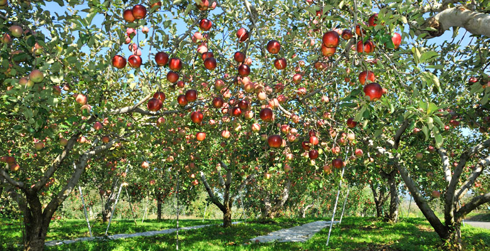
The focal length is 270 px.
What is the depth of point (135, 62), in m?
2.467
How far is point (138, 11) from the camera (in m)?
2.248
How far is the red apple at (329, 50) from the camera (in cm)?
219.5
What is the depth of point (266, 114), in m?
2.951
